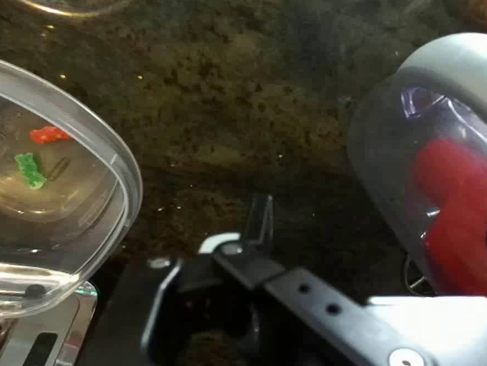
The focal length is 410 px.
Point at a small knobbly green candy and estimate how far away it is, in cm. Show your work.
Pixel: (30, 171)
Endpoints: (22, 154), (39, 188)
Size in pixels = √((39 - 22)² + (188 - 154)²) = 38 px
Actual size ≈ 2.9 cm
Distance from the camera = focal length × actual size / size in pixels = 410 × 2.9 / 38 = 31.3 cm
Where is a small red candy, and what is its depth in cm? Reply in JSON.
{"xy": [49, 135], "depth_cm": 30.9}
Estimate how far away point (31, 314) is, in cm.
29.6
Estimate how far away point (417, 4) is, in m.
0.342
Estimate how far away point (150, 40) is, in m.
0.305
